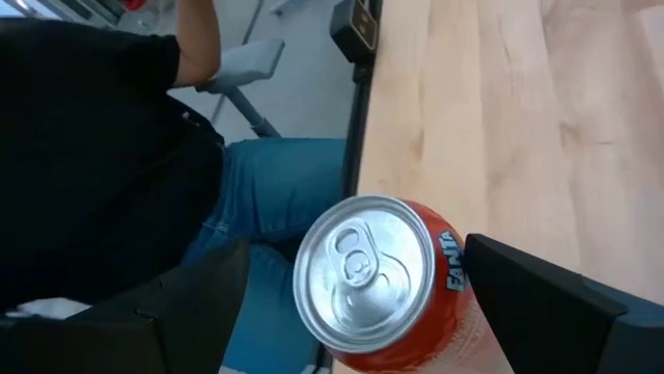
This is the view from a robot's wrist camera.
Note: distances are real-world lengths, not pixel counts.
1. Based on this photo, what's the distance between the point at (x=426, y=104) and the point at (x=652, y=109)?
Best guess: 14.2 centimetres.
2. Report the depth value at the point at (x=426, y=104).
28.7 centimetres, roughly.
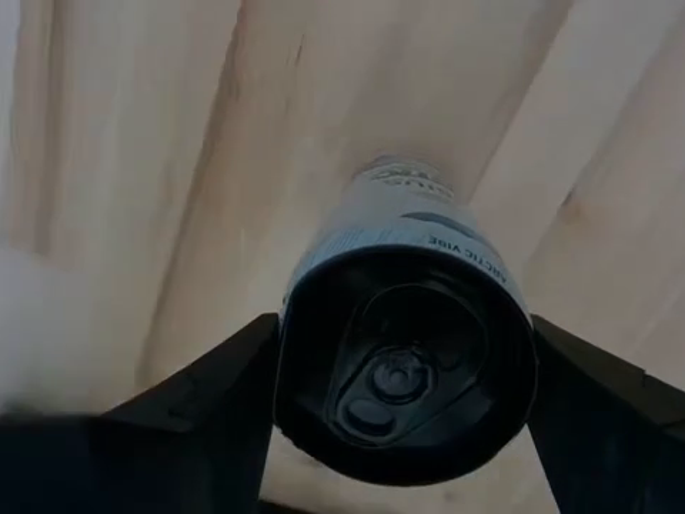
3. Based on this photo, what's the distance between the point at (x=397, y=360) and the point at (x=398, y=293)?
Best guess: 1.4 centimetres.
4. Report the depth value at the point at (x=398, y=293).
9.0 centimetres, roughly.
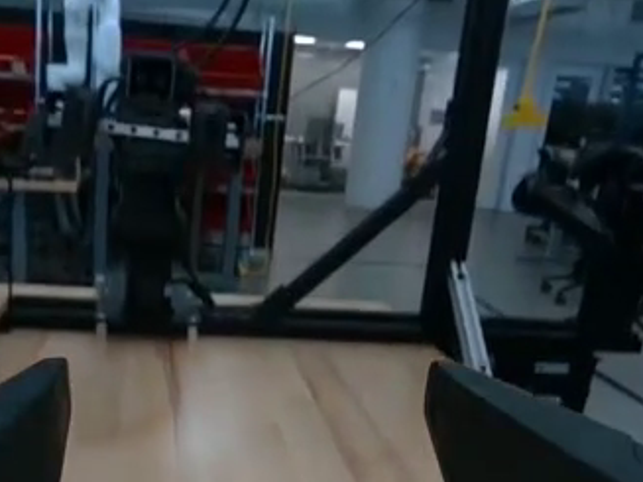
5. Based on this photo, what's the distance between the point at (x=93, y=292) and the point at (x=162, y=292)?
Best guess: 17.3 centimetres.
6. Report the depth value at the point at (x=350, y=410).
60.7 centimetres, roughly.
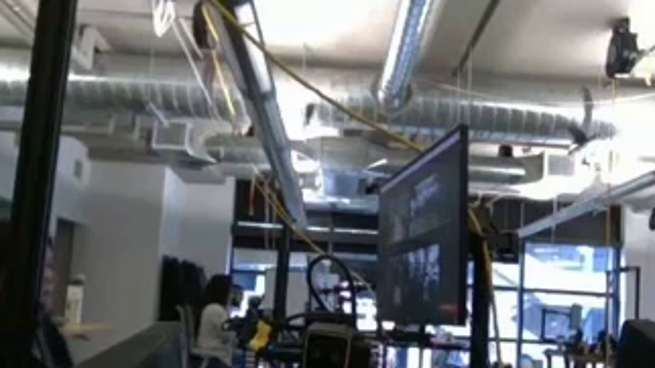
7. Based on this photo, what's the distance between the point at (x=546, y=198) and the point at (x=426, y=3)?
Best guess: 279.1 centimetres.
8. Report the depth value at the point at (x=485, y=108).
414.0 centimetres, roughly.
